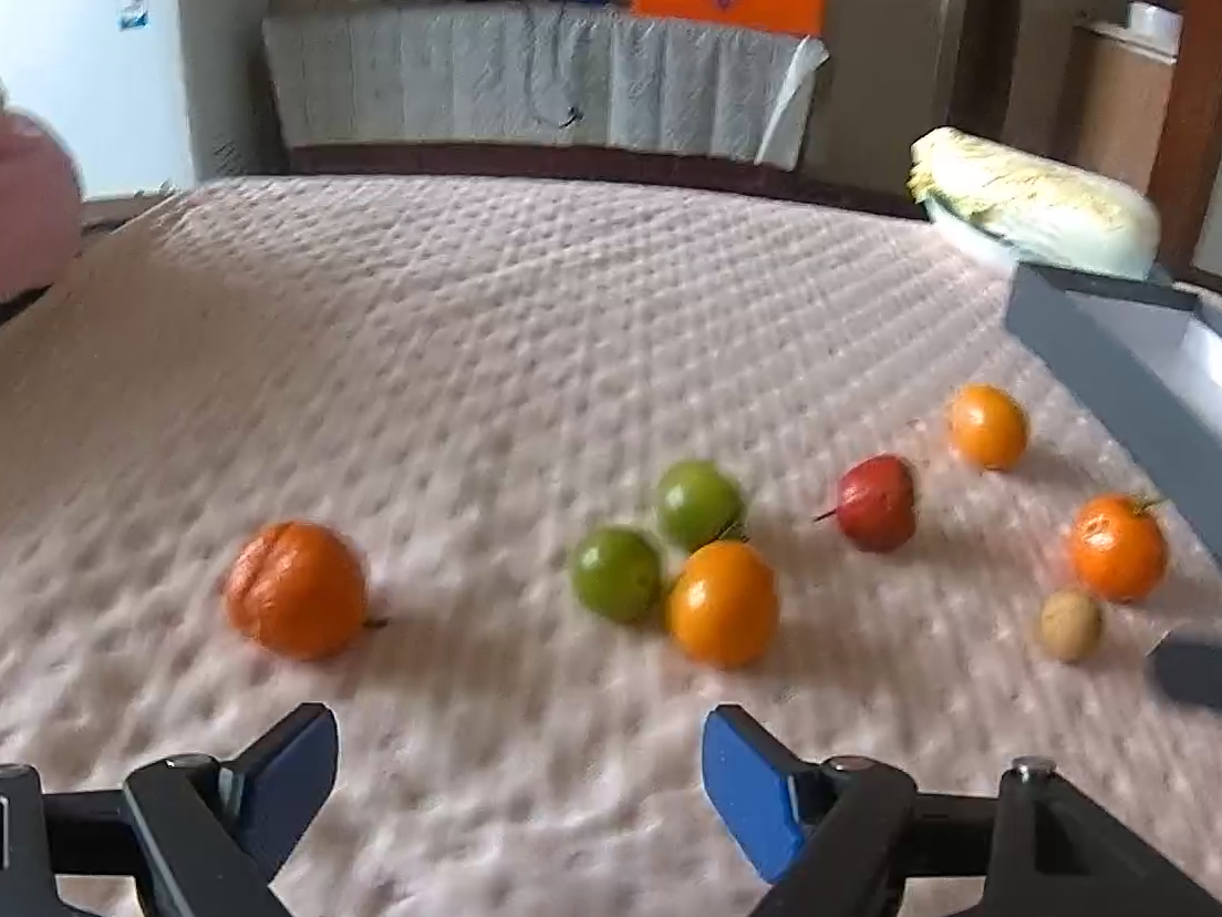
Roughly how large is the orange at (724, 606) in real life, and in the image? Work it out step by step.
Real span: about 3.4 cm
Endpoints: (697, 661), (753, 549)
Span in the image = sqrt((753 - 697)^2 + (661 - 549)^2) = 125 px
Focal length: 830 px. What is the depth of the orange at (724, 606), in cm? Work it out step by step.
Depth = focal length * real span / span in the image = 830 * 3.4 / 125 = 22.6 cm
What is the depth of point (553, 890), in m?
0.17
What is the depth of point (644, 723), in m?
0.21
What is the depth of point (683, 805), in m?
0.19
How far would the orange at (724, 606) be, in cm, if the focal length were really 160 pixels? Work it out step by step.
Depth = focal length * real span / span in the image = 160 * 3.4 / 125 = 4.4 cm
